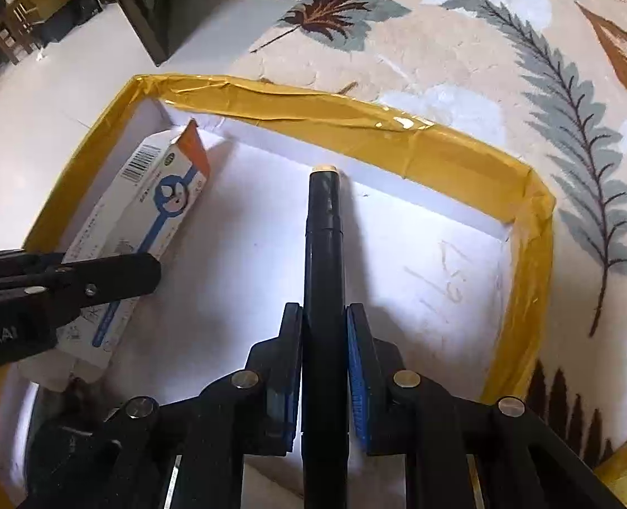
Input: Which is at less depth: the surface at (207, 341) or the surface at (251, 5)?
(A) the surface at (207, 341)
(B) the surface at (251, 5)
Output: A
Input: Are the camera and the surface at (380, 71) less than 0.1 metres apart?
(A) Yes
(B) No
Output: B
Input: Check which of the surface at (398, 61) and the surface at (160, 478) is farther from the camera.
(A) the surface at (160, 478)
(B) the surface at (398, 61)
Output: B
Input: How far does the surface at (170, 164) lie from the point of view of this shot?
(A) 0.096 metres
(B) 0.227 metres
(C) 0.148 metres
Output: C
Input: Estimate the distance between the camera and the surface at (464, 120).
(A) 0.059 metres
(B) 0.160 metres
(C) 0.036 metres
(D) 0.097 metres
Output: B
